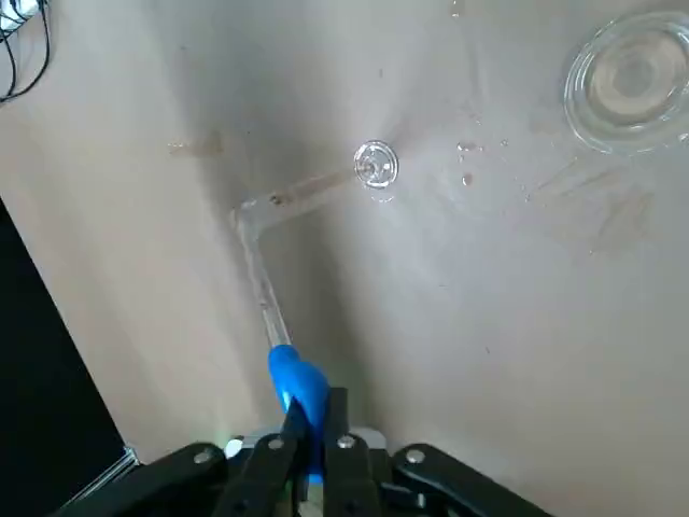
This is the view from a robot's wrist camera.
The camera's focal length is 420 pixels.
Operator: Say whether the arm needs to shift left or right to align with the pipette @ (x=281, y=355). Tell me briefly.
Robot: For alignment with the pipette @ (x=281, y=355), the direction of travel is left.
